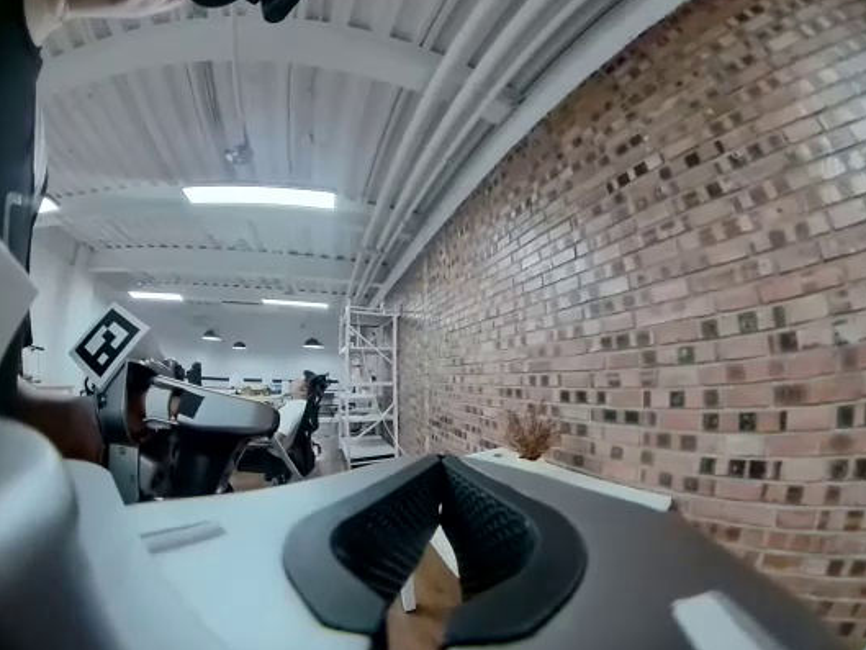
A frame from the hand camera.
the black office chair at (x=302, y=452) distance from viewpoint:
165.3 cm.
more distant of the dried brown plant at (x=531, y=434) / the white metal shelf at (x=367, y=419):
The white metal shelf.
